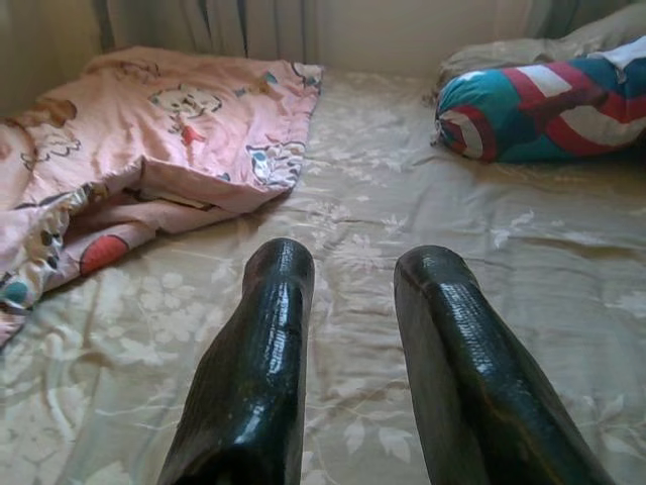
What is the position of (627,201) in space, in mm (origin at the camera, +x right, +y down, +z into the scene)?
(612, -84, 805)

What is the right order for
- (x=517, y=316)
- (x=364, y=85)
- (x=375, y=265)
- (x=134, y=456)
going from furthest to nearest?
(x=364, y=85)
(x=375, y=265)
(x=517, y=316)
(x=134, y=456)

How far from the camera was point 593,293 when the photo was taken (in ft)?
1.981

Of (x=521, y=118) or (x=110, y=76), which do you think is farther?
(x=110, y=76)

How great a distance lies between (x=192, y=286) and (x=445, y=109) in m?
0.664

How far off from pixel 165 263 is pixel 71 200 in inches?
5.71

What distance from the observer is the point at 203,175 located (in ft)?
2.077

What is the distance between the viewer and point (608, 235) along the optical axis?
0.715 m

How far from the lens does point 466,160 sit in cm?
89.8

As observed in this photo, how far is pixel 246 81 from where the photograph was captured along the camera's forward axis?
113.3 centimetres

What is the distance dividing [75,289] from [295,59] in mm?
1111

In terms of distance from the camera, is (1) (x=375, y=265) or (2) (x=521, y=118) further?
(2) (x=521, y=118)

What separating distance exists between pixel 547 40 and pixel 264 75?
76.1 cm

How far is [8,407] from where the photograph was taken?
406mm

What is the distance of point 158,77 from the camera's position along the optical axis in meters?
1.105

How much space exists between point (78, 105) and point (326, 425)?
92.2 centimetres

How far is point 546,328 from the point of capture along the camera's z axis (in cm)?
54.2

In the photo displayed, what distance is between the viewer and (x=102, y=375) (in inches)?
17.31

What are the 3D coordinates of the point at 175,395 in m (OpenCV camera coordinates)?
(-0.158, 0.162, 0.431)

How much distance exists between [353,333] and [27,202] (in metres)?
0.540

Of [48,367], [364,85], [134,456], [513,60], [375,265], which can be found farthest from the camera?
[364,85]

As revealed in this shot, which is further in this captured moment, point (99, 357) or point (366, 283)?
point (366, 283)

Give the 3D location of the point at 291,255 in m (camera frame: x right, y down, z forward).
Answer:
(-0.008, 0.003, 0.095)
